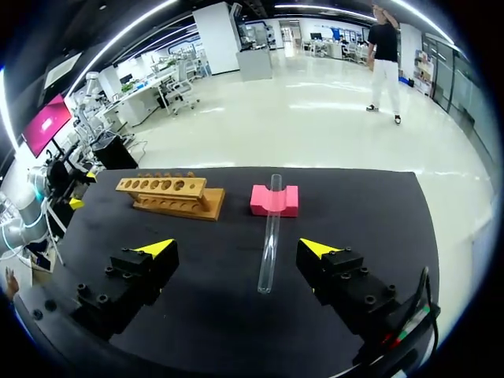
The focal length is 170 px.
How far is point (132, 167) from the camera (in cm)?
186.9
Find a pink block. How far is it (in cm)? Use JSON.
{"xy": [287, 204], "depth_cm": 25.8}
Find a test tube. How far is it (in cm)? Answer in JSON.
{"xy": [264, 283], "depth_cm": 21.8}
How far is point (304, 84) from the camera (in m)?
2.658
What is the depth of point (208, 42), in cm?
333.8
